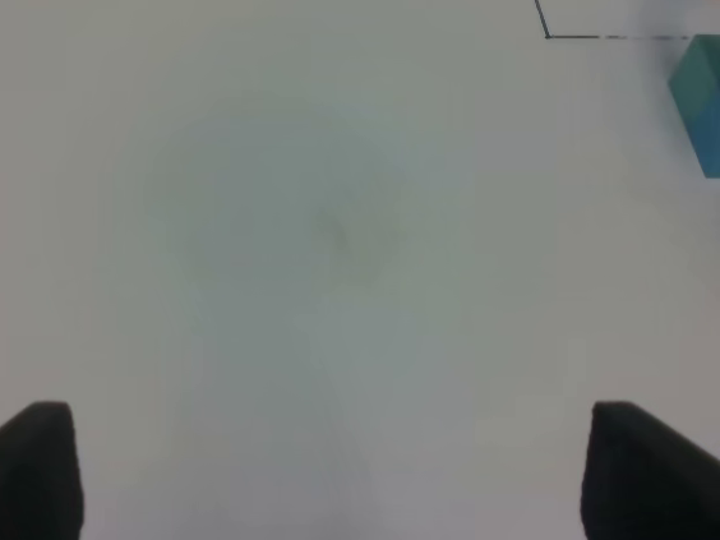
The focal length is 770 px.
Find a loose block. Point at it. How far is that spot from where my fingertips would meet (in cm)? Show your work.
Where the fingertips would meet: at (339, 427), depth ≈ 12.4 cm
Loose block: at (700, 101), depth ≈ 47.7 cm
Ahead = object depth - fingertip depth = 47.7 - 12.4 = 35.3 cm
Right of the fingertips ≈ 23.0 cm
Down from the fingertips ≈ -11.4 cm
Straight-line distance = sqrt(ahead^2 + right^2 + down^2) = sqrt(35.3^2 + 23.0^2 + (-11.4)^2) = 43.6 cm
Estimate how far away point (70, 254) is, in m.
0.401
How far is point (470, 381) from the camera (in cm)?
37.6
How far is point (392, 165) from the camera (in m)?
0.450
